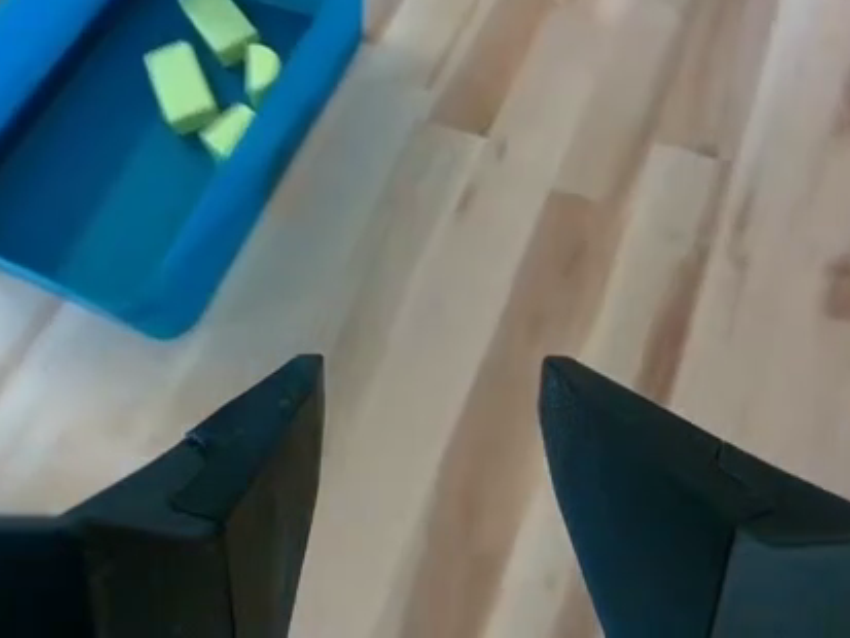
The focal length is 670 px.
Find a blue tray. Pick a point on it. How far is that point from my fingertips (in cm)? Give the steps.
Where the fingertips would meet: pixel (444, 390), depth ≈ 11.0 cm
Blue tray: pixel (29, 163), depth ≈ 40.9 cm
Ahead = object depth − fingertip depth = 40.9 − 11.0 = 29.9 cm
Right of the fingertips ≈ -22.8 cm
Down from the fingertips ≈ -8.7 cm
Straight-line distance = √(ahead² + right² + down²) = √(29.9² + (-22.8)² + (-8.7)²) = 38.6 cm
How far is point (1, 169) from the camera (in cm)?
40.8
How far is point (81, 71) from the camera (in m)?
0.44
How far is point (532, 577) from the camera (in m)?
0.29
